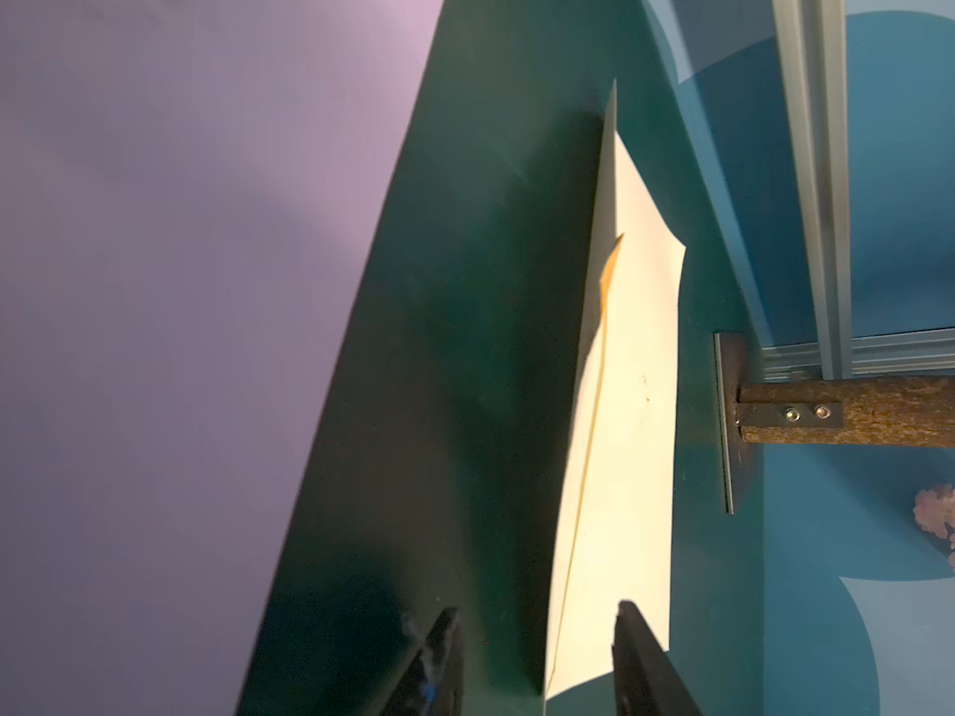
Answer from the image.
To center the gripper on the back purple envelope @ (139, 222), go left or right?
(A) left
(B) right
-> A
